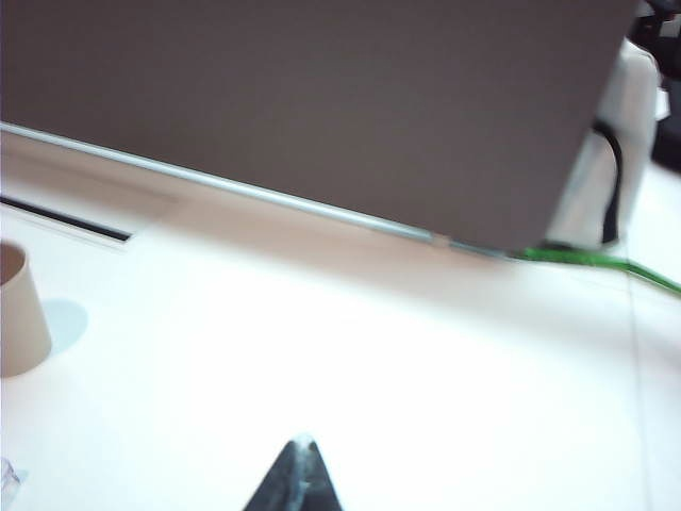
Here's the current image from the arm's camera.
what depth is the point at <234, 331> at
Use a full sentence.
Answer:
Measured from the camera, the point at <234, 331> is 43.8 cm away.
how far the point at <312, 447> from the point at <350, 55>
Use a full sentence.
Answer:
From the point at <312, 447> to the point at <350, 55> it is 33.6 cm.
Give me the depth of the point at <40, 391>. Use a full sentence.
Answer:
In this image, the depth of the point at <40, 391> is roughly 37.9 cm.
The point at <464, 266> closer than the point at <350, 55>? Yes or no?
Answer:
no
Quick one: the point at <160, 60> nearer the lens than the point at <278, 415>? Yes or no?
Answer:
no
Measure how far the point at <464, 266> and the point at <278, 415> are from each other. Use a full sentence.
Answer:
The 3D distance between the point at <464, 266> and the point at <278, 415> comes to 26.4 cm.
